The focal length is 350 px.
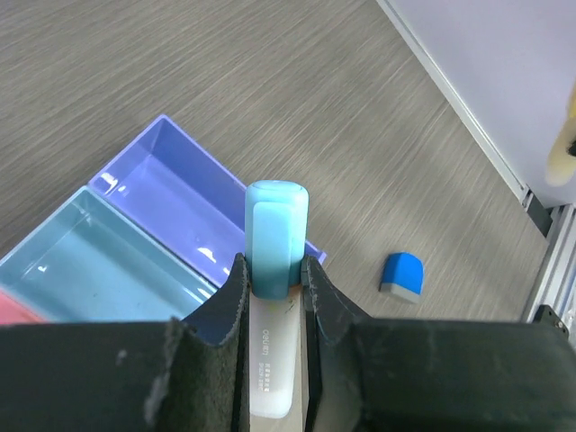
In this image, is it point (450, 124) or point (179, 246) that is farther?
point (450, 124)

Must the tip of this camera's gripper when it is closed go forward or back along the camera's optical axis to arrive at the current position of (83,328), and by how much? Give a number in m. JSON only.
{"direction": "back", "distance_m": 0.115}

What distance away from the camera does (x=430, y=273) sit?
0.444 meters

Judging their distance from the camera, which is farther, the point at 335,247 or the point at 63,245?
the point at 335,247

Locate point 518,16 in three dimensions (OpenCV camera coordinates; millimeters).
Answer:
(315, -276, 478)

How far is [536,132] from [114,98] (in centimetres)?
61.7

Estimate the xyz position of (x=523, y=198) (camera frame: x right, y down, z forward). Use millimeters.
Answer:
(398, -33, 594)

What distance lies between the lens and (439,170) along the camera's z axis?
0.484m

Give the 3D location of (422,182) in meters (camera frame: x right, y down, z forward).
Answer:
(0.176, -0.047, 0.464)

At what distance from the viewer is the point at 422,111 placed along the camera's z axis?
48.8 centimetres

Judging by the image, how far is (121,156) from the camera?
0.778 ft

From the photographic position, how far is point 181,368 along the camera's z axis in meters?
0.033

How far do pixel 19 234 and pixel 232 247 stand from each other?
16.6cm

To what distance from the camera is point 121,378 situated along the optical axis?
0.031 m

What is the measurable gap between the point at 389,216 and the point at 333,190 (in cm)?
8.3

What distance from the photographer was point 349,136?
1.382 feet

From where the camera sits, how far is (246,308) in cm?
9.0

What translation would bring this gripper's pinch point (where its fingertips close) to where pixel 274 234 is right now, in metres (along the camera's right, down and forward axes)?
(-0.002, -0.012, -0.023)

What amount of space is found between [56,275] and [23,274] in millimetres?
20

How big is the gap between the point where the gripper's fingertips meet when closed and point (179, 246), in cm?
18.6

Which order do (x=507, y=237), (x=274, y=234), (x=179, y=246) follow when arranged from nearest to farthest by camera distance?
1. (x=274, y=234)
2. (x=179, y=246)
3. (x=507, y=237)

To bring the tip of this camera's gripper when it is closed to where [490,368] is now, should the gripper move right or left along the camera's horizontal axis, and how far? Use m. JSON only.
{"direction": "right", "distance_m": 0.022}

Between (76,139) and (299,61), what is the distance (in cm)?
25.0

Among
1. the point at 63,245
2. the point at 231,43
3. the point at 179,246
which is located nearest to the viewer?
the point at 63,245

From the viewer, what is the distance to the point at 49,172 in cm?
27.7

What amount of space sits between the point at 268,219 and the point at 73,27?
0.987 feet
